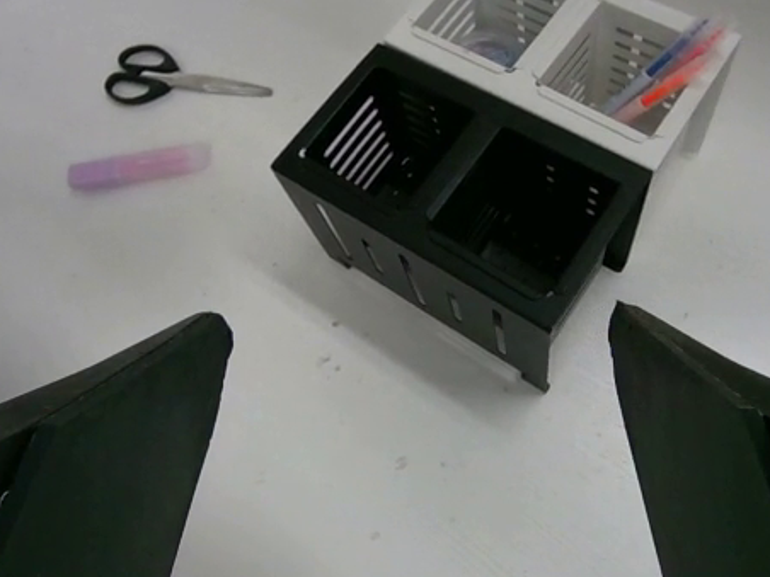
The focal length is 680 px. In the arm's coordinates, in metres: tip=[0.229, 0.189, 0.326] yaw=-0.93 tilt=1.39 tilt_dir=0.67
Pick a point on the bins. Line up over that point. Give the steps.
Bins: pixel (404, 269)
Where the gripper would land: (497, 508)
Offset right in the image ≈ -0.044 m
Offset up in the image ≈ 0.120 m
Image right, in the arm's axes = (cos(yaw), sin(yaw)) = (cos(-0.93), sin(-0.93)) = (0.598, -0.802)
Image up, in the arm's axes = (-sin(yaw), cos(yaw)) = (0.802, 0.598)
Move = offset right × image right + offset up × image up = -0.044 × (0.598, -0.802) + 0.120 × (0.802, 0.598) = (0.070, 0.107) m
Goal = tip + move = (0.229, 0.189) + (0.070, 0.107) = (0.299, 0.296) m
Distance to move = √(0.070² + 0.107²) = 0.128 m
Already lined up (within 0.02 m)? 0.128 ≥ 0.02, so no
